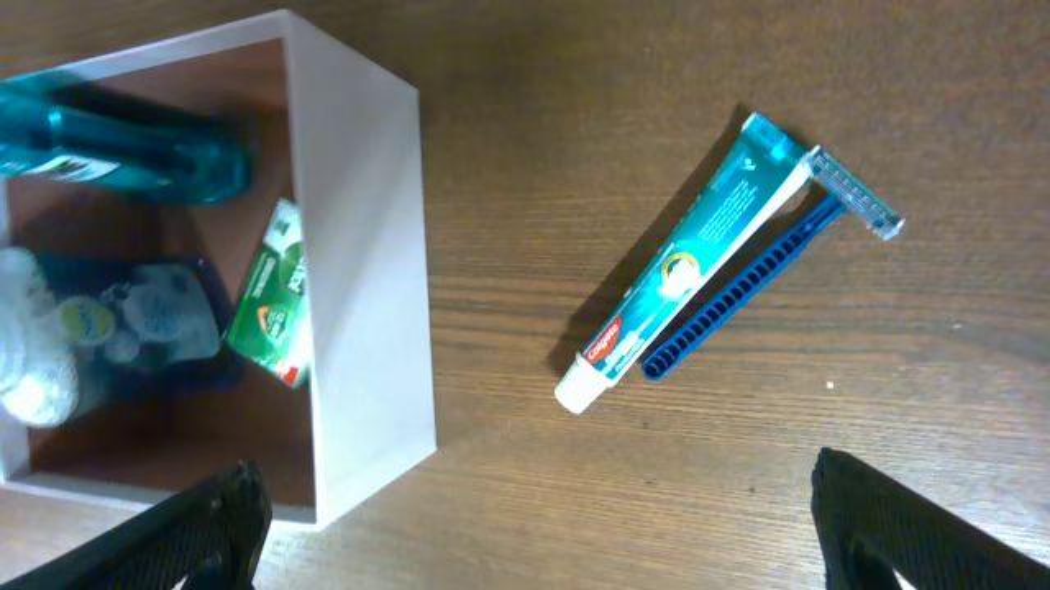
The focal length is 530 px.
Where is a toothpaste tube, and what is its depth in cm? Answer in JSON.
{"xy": [763, 172], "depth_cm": 21.7}
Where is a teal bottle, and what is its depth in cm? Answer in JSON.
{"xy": [181, 166], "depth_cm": 27.7}
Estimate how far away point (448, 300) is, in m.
0.278
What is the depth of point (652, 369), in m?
0.237
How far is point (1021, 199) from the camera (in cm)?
20.0
